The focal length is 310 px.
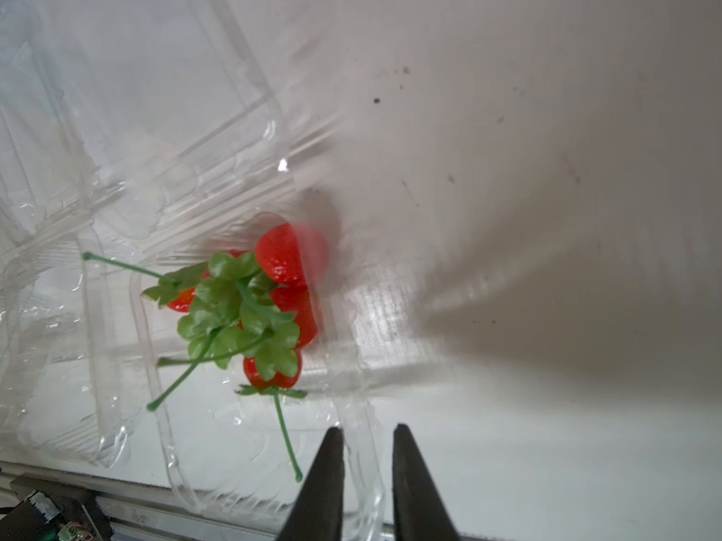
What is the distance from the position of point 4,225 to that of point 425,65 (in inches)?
11.44

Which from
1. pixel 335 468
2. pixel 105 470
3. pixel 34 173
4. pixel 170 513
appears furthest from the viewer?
pixel 105 470

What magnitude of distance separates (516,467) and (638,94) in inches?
4.86

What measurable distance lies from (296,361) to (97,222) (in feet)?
0.457

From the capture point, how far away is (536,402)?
0.115 m

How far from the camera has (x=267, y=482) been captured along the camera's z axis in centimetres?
19.0

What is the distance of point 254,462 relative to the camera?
0.189 meters

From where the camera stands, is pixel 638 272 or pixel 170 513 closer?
pixel 638 272

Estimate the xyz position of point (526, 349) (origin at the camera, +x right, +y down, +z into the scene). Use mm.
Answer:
(58, 26, 111)

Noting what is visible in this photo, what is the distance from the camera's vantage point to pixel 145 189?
150mm

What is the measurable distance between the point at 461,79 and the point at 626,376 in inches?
3.98

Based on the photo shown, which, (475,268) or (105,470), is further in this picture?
(105,470)

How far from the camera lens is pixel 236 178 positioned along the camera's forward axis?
0.129m

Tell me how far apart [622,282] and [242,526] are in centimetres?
26.2

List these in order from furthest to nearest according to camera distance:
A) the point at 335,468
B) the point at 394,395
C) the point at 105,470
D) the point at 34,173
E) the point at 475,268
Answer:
the point at 105,470 > the point at 34,173 > the point at 394,395 > the point at 475,268 > the point at 335,468

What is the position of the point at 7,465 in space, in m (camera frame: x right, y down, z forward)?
(-0.456, 0.234, 0.400)

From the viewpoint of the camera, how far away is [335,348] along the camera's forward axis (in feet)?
0.455

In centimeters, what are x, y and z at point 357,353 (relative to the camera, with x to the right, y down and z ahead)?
(-0.2, 3.3, 13.7)

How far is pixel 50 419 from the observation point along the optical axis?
0.961 feet

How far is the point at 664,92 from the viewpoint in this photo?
0.079 metres

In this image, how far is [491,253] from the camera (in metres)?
0.105

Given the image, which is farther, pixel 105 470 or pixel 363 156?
pixel 105 470

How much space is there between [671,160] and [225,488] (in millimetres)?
272
